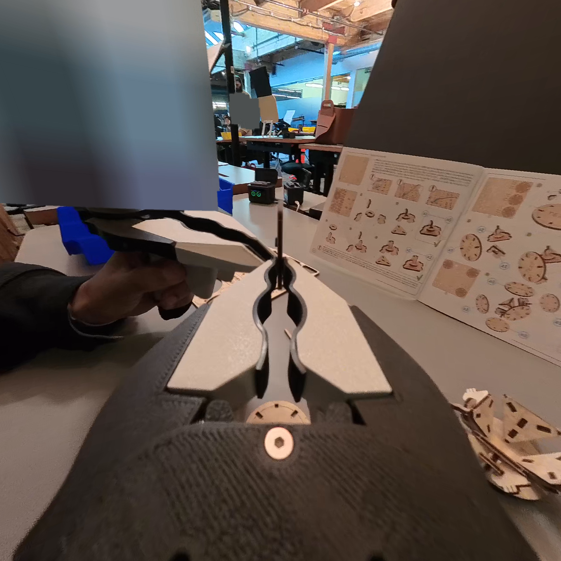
| the partly built wooden model seen at (510, 443) z distance from camera | 17.0 centimeters. |
| nearer of the point at (252, 487) and the slotted wooden disc seen at (278, 413) | The point at (252, 487). |
| farther from lens, the point at (385, 254) or the point at (133, 462) | The point at (385, 254). |
| closest to lens, the point at (537, 196) or the point at (313, 559) | The point at (313, 559). |
| depth to the point at (490, 320) | 26.6 centimeters. |
